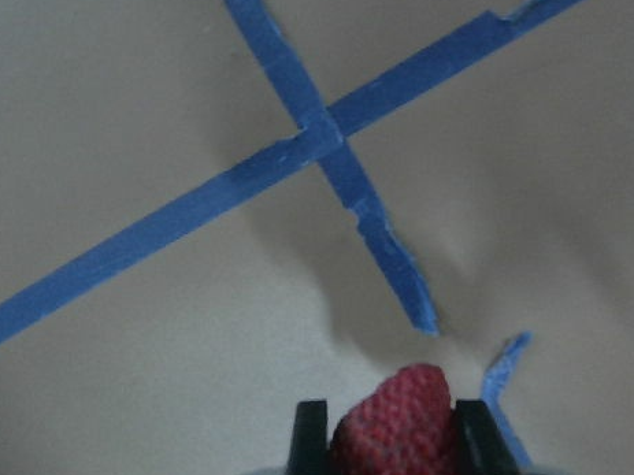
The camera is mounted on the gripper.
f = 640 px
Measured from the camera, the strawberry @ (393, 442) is 0.14 meters away.
